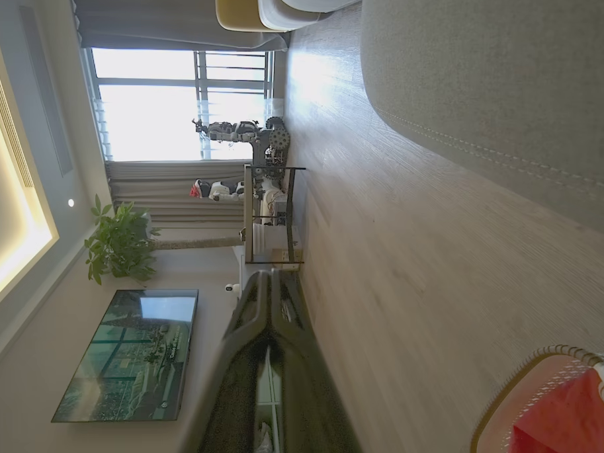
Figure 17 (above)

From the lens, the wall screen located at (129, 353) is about 7.4 feet away.
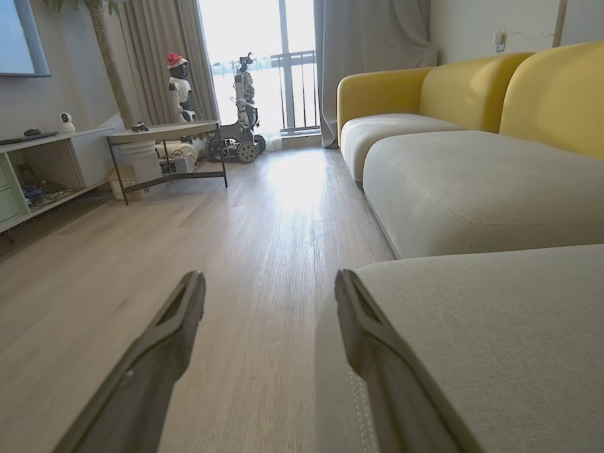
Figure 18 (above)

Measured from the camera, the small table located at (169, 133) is 6.8 feet away.
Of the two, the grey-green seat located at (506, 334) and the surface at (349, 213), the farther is the surface at (349, 213).
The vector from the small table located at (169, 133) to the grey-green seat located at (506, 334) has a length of 7.1 feet.
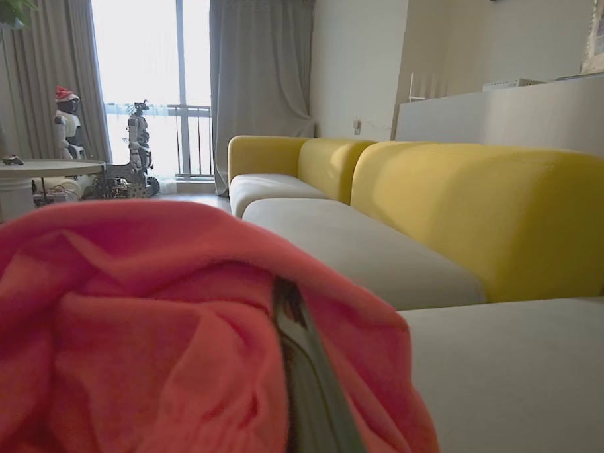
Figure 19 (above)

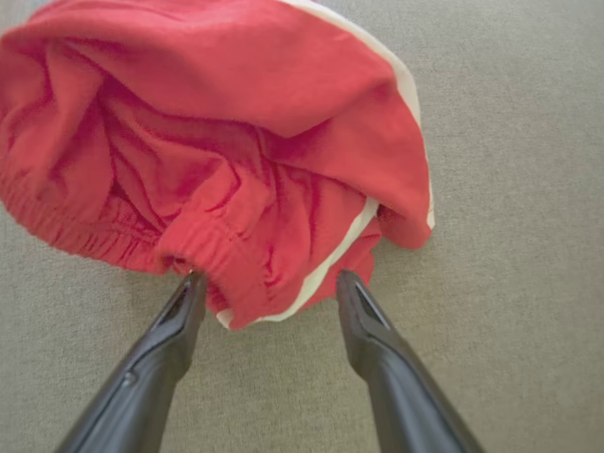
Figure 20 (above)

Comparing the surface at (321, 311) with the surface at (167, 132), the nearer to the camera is the surface at (167, 132).
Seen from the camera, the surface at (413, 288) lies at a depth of 0.8 feet.
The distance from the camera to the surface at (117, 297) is 0.7 feet.
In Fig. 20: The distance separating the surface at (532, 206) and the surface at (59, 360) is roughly 1.1 feet.
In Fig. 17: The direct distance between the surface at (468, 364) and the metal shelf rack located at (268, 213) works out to 8.4 feet.
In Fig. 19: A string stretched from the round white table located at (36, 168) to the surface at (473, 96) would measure 8.1 feet.
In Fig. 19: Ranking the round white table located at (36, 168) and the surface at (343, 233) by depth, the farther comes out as the round white table located at (36, 168).
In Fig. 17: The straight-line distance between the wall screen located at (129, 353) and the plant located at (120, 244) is 4.4 feet.
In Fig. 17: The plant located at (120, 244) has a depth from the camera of 10.5 feet.
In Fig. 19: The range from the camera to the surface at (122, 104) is 11.5 feet.
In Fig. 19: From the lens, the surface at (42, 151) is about 10.0 feet away.
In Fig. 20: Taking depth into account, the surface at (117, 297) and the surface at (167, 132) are 0.4 feet apart.
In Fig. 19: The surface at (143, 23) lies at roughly 11.4 feet from the camera.
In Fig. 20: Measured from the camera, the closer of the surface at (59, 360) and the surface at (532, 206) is the surface at (59, 360).
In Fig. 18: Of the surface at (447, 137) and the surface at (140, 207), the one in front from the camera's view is the surface at (447, 137).
